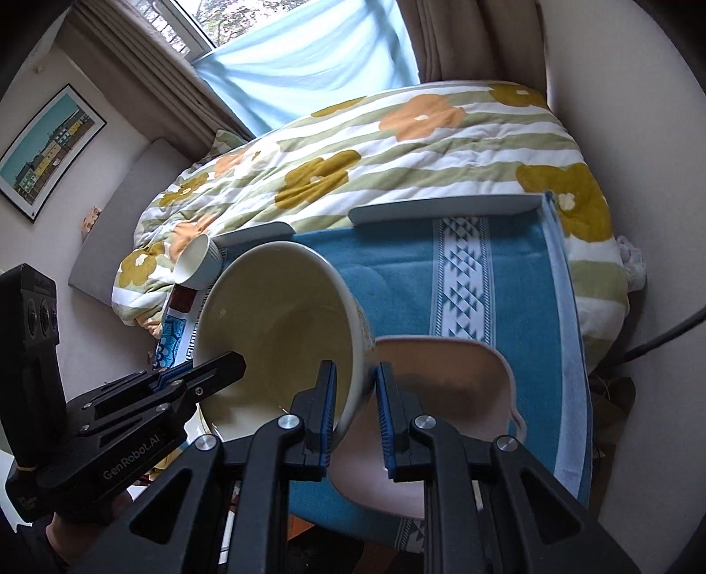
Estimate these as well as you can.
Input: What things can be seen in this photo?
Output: There is a bed with floral striped bedding, a blue patterned cloth, a large cream bowl, a pink basin, a small white cup, curtains, a framed picture and a black gripper.
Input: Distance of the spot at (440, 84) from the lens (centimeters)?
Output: Approximately 76 cm.
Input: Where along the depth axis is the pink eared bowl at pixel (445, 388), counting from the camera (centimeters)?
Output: I'd say 23 cm.
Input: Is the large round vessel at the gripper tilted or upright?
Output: Tilted
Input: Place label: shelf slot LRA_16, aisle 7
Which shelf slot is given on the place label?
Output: Shelf slot LRA_16
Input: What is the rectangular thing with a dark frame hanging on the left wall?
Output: It is a framed picture showing buildings.
